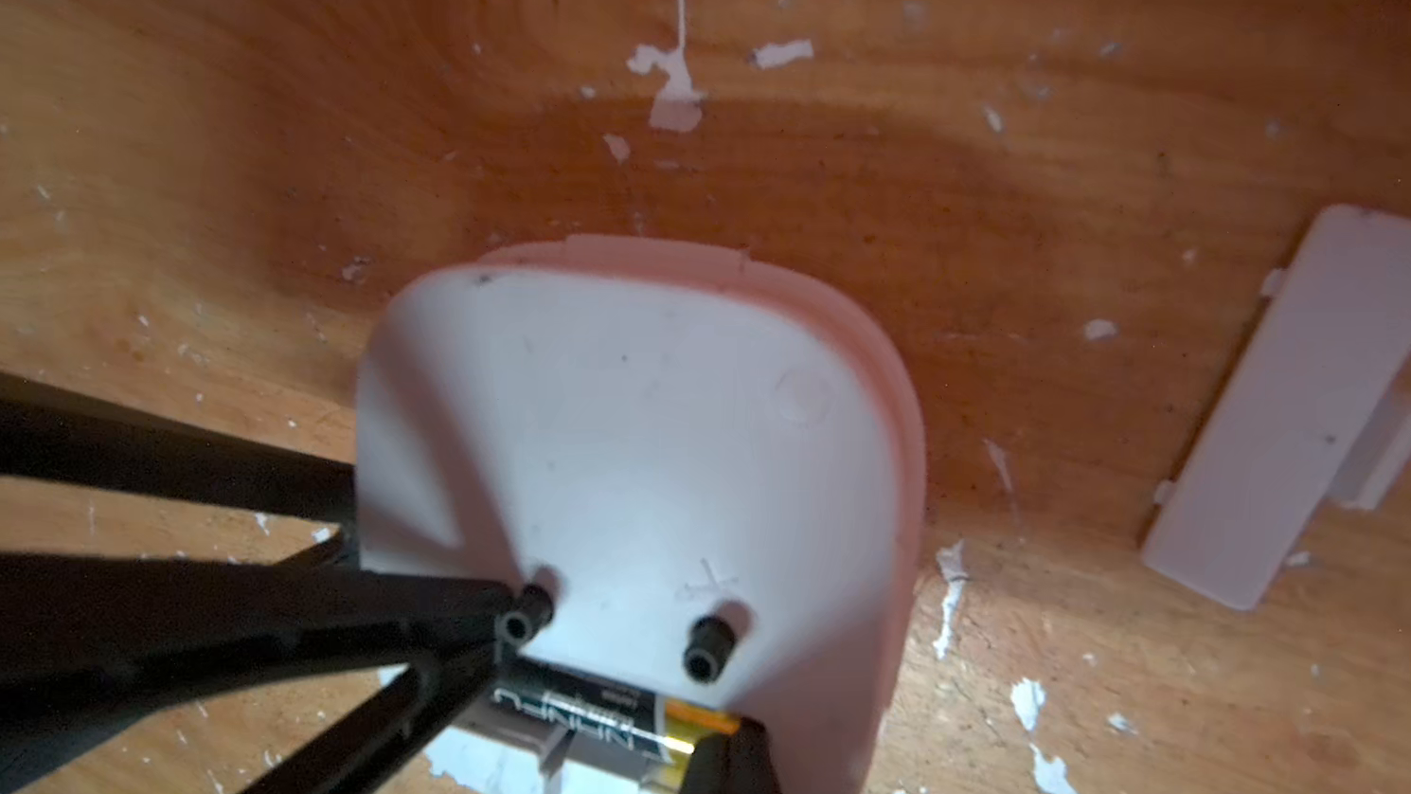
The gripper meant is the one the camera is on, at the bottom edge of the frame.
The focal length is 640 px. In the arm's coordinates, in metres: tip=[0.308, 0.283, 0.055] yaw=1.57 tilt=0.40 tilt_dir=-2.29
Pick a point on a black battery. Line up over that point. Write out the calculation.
Black battery: pixel (589, 709)
Spot straight below the gripper: (795, 628)
Error right in the image: about -0.027 m
Error up in the image: about 0.002 m
Image right, in the arm's axes = (cos(yaw), sin(yaw)) = (cos(1.57), sin(1.57)) = (0.001, 1.000)
Image up, in the arm's axes = (-sin(yaw), cos(yaw)) = (-1.000, 0.001)
Move = error right * image right + error up * image up = -0.027 * (0.001, 1.000) + 0.002 * (-1.000, 0.001) = (-0.002, -0.027) m
Target = tip + move = (0.308, 0.283) + (-0.002, -0.027) = (0.306, 0.256) m
Length of the move = sqrt((-0.002)^2 + (-0.027)^2) = 0.027 m
Lined up already (within 0.02 m)? 0.027 >= 0.02, so no
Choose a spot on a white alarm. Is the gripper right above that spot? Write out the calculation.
White alarm: pixel (638, 442)
Spot straight below the gripper: (795, 628)
Error right in the image: about -0.015 m
Error up in the image: about 0.046 m
Image right, in the arm's axes = (cos(yaw), sin(yaw)) = (cos(1.57), sin(1.57)) = (0.001, 1.000)
Image up, in the arm's axes = (-sin(yaw), cos(yaw)) = (-1.000, 0.001)
Move = error right * image right + error up * image up = -0.015 * (0.001, 1.000) + 0.046 * (-1.000, 0.001) = (-0.046, -0.015) m
Target = tip + move = (0.308, 0.283) + (-0.046, -0.015) = (0.262, 0.268) m
Length of the move = sqrt((-0.046)^2 + (-0.015)^2) = 0.048 m
Lined up (within 0.02 m)? 0.048 >= 0.02, so no
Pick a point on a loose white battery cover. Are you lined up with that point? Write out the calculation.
Loose white battery cover: pixel (1296, 406)
Spot straight below the gripper: (795, 628)
Error right in the image: about 0.079 m
Error up in the image: about 0.049 m
Image right, in the arm's axes = (cos(yaw), sin(yaw)) = (cos(1.57), sin(1.57)) = (0.001, 1.000)
Image up, in the arm's axes = (-sin(yaw), cos(yaw)) = (-1.000, 0.001)
Move = error right * image right + error up * image up = 0.079 * (0.001, 1.000) + 0.049 * (-1.000, 0.001) = (-0.049, 0.079) m
Target = tip + move = (0.308, 0.283) + (-0.049, 0.079) = (0.259, 0.362) m
Length of the move = sqrt((-0.049)^2 + 0.079^2) = 0.093 m
Lined up (within 0.02 m)? 0.093 >= 0.02, so no
